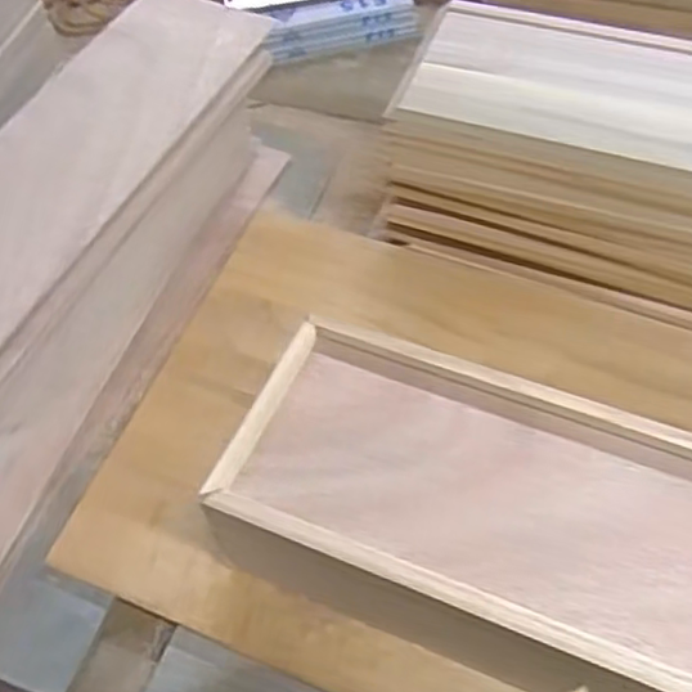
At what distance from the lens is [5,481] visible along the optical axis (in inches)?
16.16

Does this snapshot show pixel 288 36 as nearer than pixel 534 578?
No

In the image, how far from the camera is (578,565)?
1.066ft

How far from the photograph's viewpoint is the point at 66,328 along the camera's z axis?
0.415m

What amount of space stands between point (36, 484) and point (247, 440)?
0.143 meters

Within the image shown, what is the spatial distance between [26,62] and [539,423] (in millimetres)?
416

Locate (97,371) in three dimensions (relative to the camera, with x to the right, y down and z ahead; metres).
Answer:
(-0.136, 0.014, 0.458)

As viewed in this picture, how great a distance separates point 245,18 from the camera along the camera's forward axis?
50.2cm

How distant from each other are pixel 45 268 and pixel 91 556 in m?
0.150

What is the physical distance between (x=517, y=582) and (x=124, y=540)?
21.5 cm

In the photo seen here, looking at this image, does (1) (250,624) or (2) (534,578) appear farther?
(1) (250,624)

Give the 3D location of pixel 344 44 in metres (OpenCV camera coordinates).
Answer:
(-0.001, -0.239, 0.652)

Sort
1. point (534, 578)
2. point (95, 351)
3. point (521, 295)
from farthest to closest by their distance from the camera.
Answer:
point (521, 295), point (95, 351), point (534, 578)

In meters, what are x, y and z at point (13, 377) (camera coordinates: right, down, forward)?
(-0.155, 0.015, 0.388)

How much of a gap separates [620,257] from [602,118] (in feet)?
0.269

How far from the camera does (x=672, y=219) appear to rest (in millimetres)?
436

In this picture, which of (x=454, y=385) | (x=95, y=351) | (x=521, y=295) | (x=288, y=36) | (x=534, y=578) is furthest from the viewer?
(x=288, y=36)

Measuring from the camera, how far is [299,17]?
0.633 m

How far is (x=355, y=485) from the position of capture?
345 millimetres

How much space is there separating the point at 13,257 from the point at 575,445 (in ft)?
0.896

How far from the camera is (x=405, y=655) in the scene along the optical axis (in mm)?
398

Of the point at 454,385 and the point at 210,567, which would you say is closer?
the point at 454,385

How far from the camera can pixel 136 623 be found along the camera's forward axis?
1.425 feet
